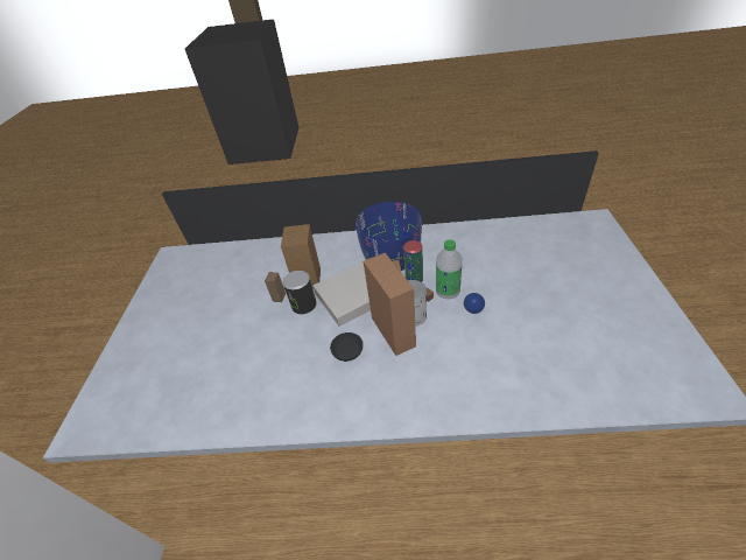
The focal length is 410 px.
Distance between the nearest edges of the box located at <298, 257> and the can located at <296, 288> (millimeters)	28
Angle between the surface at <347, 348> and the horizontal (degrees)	1
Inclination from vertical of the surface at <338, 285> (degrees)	90
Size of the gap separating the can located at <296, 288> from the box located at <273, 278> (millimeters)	35
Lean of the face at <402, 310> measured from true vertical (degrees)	0
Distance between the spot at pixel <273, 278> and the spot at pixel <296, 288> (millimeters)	105
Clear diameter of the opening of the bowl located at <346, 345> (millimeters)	81
